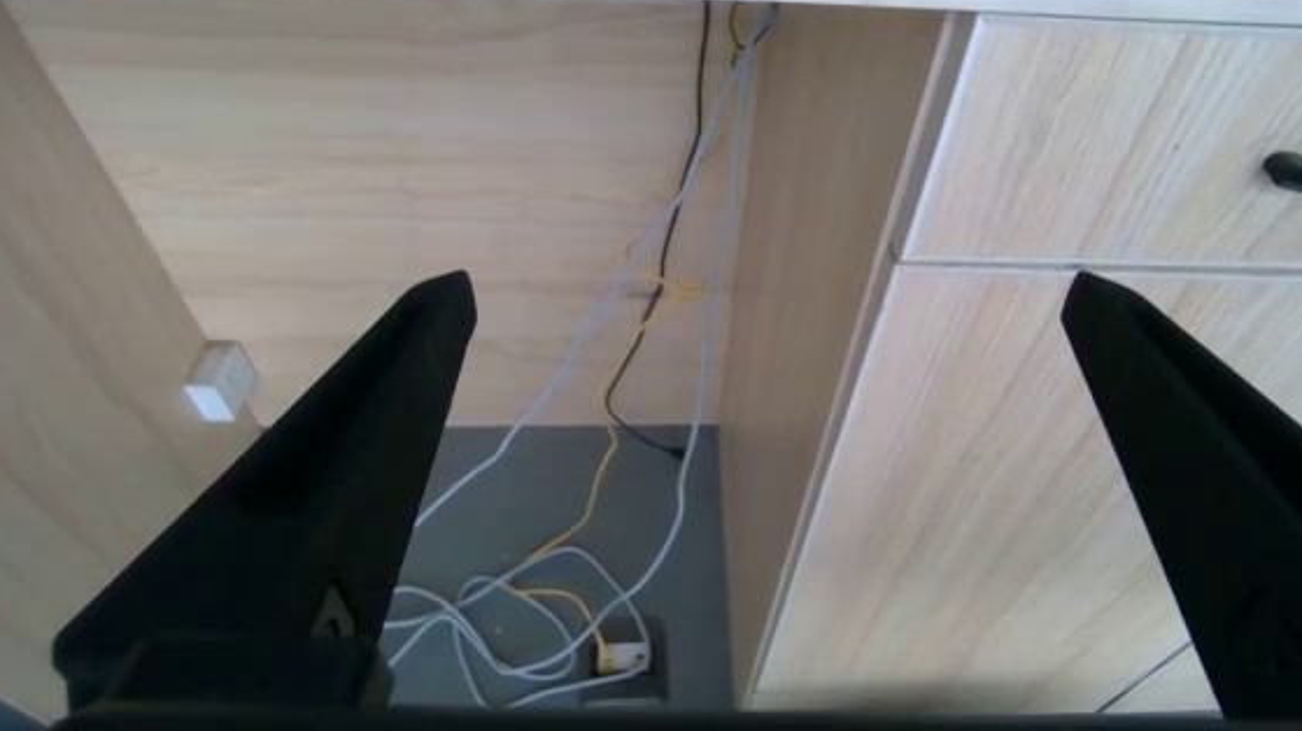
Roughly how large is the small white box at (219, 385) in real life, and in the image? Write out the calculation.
True size ≈ 10.8 cm
Opposite edges: (202, 415), (242, 347)
Size in the image = √((242 - 202)² + (415 - 347)²) = 79 px
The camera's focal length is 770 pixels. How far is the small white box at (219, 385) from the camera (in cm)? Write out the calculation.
Distance from the camera = focal length · true size / size in the image = 770 · 10.8 / 79 = 105.3 cm
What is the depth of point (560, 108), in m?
0.87
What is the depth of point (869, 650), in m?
0.80
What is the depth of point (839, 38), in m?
0.50
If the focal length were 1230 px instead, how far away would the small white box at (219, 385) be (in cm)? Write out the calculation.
Distance from the camera = focal length · true size / size in the image = 1230 · 10.8 / 79 = 168.2 cm
